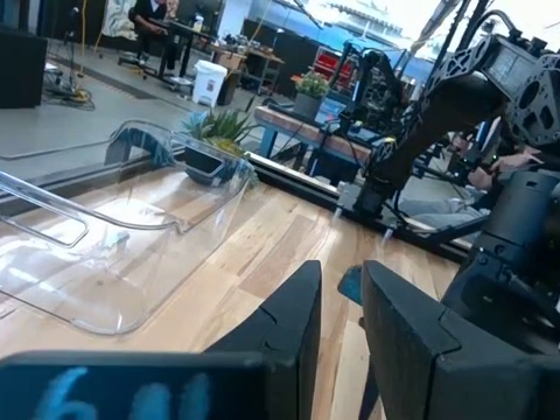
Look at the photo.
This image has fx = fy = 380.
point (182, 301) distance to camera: 372 mm
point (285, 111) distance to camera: 1985 mm
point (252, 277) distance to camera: 449 mm
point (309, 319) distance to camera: 70 mm
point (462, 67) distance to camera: 409 mm
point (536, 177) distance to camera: 224 mm
